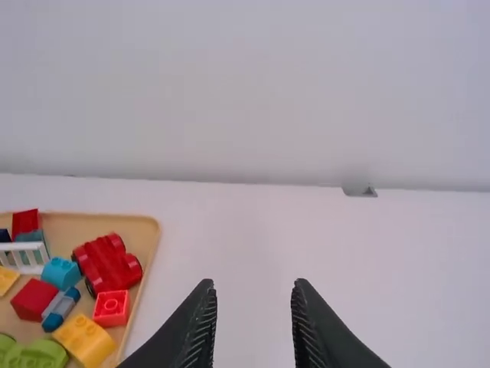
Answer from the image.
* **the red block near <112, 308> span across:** 4 cm
